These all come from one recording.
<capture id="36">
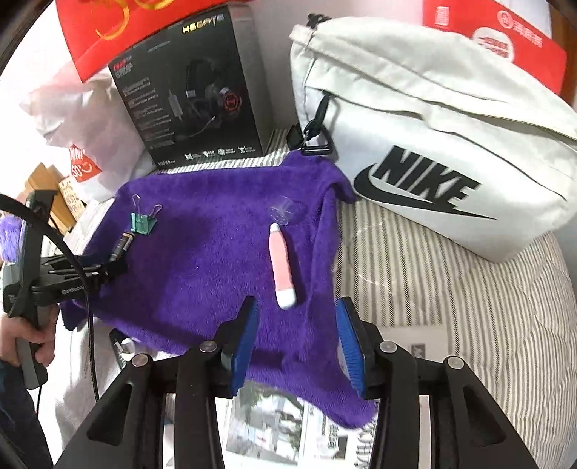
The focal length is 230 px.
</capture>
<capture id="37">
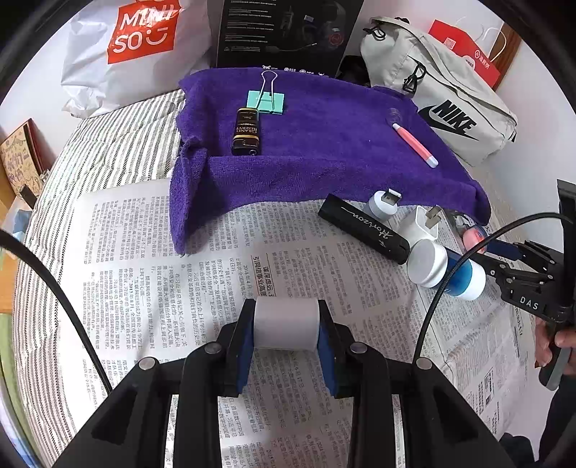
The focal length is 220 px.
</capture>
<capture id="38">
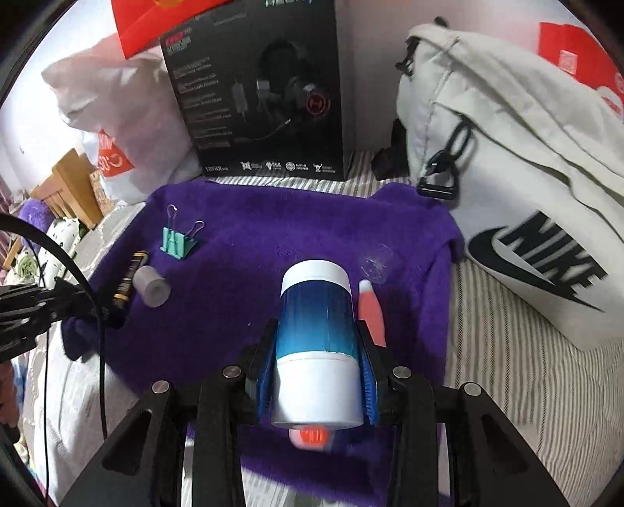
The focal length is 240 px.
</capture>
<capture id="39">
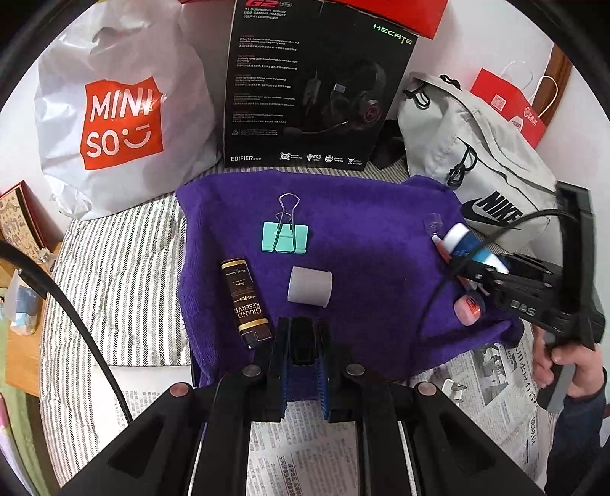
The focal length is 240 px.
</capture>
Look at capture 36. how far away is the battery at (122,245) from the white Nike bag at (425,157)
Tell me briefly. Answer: Just about 36.3 centimetres.
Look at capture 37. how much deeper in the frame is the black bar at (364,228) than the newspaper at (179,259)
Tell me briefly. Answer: I'd say 2.7 centimetres.
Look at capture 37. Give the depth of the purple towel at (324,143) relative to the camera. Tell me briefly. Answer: Roughly 20.5 centimetres from the viewpoint.
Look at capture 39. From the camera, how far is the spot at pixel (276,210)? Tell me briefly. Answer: Around 24.3 centimetres.
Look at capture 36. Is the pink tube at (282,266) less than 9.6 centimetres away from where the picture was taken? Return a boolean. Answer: false
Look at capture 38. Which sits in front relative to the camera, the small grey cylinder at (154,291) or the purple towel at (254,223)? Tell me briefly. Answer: The small grey cylinder is closer.
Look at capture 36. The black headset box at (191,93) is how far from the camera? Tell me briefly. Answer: Looks like 25.3 centimetres.
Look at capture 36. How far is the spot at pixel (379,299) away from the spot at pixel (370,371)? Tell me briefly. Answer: ~13.3 centimetres
